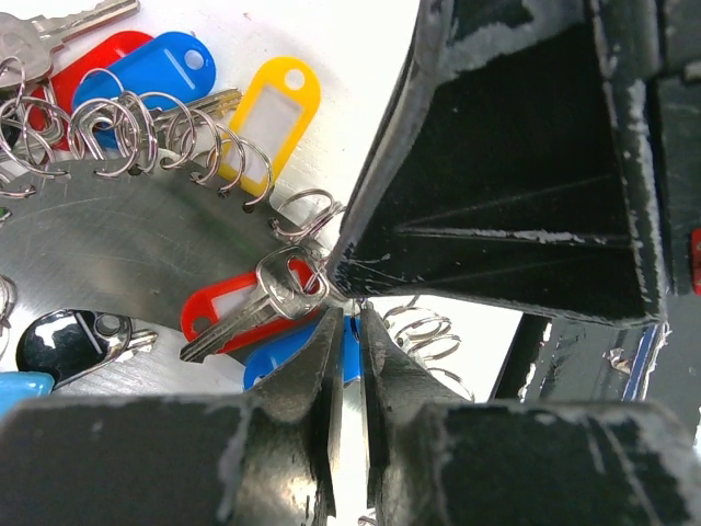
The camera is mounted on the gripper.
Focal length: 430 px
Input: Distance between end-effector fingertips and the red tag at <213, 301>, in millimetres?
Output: 46 mm
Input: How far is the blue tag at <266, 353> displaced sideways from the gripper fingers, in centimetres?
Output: left by 2.8 cm
